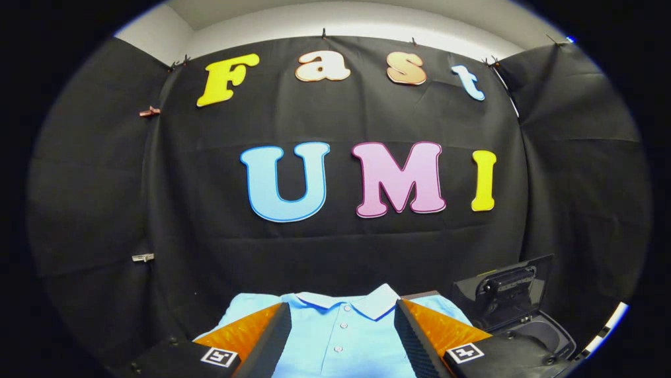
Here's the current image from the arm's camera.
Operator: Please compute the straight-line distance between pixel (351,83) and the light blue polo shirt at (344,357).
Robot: roughly 98.1 centimetres
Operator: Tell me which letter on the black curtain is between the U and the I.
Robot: The letter M is between the U and the I.
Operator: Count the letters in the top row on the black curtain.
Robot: There are four letters in the top row.
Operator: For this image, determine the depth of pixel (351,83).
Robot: I'd estimate 80.5 centimetres.
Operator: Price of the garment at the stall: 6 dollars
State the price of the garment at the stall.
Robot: 6 dollars
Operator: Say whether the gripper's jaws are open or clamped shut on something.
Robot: The gripper's jaws are open and not clamped shut on anything.
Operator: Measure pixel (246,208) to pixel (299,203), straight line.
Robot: It's about 20.6 centimetres.
